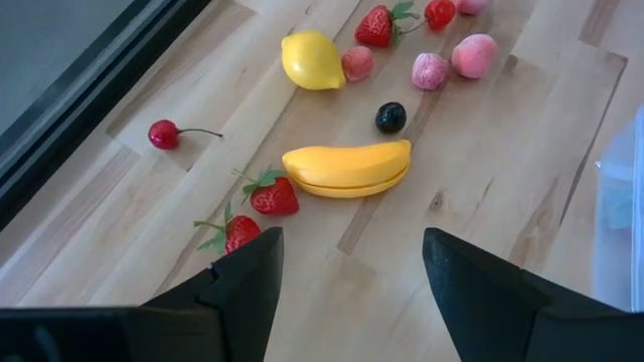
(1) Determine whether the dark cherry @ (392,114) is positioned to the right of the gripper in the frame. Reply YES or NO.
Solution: YES
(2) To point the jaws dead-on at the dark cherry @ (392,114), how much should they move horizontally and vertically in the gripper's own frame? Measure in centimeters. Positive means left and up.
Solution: (-4.1, +2.1)
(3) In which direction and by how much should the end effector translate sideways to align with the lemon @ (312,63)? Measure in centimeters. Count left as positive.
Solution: +2.0
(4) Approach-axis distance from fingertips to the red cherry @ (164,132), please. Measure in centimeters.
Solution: 15.4
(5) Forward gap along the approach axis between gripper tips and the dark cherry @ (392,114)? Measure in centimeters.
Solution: 15.4
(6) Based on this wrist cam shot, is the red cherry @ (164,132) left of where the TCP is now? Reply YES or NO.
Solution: YES
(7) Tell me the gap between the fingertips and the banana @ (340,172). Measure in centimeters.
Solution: 11.7
